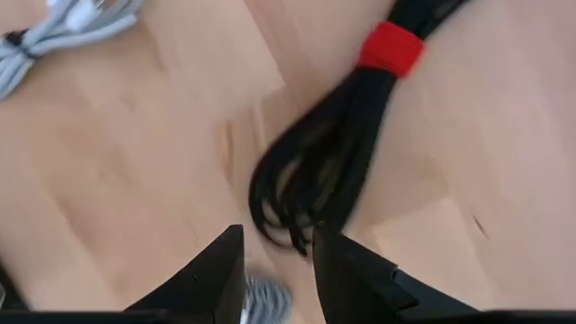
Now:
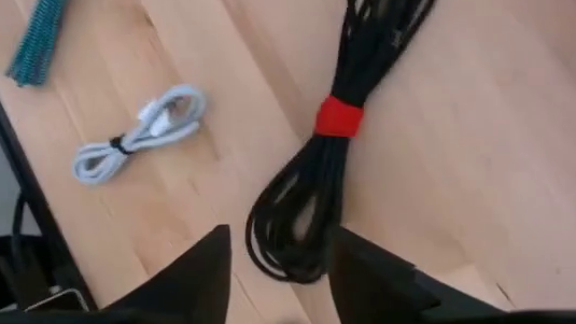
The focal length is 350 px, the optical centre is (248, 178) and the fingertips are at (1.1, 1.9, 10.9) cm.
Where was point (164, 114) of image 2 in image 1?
out of view
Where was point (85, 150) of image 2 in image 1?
out of view
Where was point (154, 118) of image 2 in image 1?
[72, 4]
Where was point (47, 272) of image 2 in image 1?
out of view
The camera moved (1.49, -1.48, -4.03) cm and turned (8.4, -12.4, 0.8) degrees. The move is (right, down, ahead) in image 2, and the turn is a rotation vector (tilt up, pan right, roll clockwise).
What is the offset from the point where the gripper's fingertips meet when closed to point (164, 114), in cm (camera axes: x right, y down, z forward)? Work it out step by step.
In image 1: out of view, so can't triangulate
Estimated depth: about 20.8 cm
Right of the camera = (x - centre x) * depth / focal length = (164 - 248) * 20.8 / 350 = -5.0 cm
Down from the camera = (y - centre y) * depth / focal length = (114 - 178) * 20.8 / 350 = -3.8 cm
Offset = (right, down, depth) - fingertips = (-5.0, -3.8, 20.8) - (1.1, 1.9, 10.9) = (-6.1, -5.7, 9.9) cm
Between the fingers? no
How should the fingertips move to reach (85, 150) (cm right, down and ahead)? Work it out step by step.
In image 1: out of view, so can't triangulate
Estimated depth: about 24.3 cm
Right of the camera = (x - centre x) * depth / focal length = (85 - 248) * 24.3 / 350 = -11.3 cm
Down from the camera = (y - centre y) * depth / focal length = (150 - 178) * 24.3 / 350 = -1.9 cm
Offset = (right, down, depth) - fingertips = (-11.3, -1.9, 24.3) - (1.1, 1.9, 10.9) = (-12.4, -3.8, 13.4) cm
Between the fingers? no
